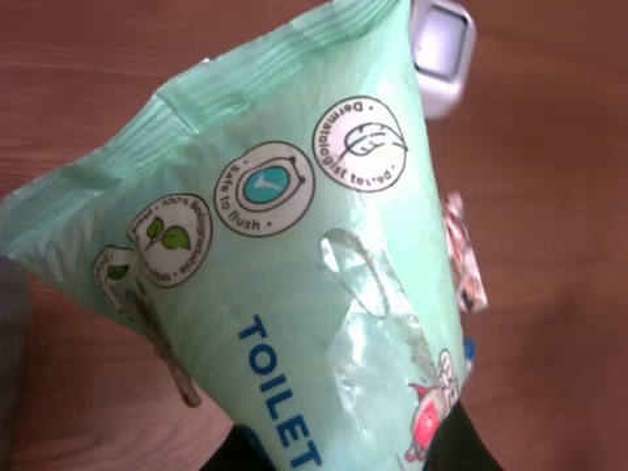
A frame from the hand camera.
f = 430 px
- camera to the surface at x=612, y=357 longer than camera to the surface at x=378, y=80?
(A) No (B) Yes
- B
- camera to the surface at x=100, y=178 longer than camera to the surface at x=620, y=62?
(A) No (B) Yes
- A
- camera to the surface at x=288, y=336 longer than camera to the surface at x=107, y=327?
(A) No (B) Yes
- A
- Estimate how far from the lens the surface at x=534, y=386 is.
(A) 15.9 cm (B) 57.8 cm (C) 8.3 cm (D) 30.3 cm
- B
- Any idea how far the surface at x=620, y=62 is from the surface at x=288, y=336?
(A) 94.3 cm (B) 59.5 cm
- A
